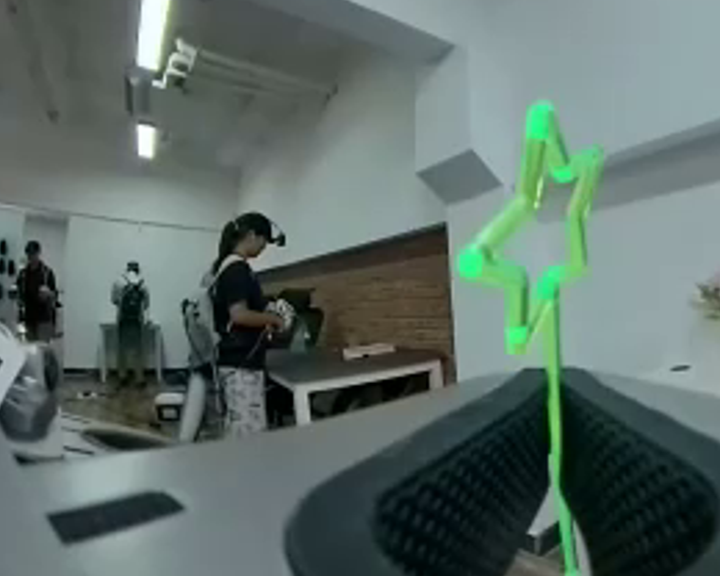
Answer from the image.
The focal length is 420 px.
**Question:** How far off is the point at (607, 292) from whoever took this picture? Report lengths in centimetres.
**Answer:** About 134.8 centimetres

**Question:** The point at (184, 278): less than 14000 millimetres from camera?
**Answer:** Yes

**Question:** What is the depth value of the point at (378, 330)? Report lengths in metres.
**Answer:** About 3.020 metres

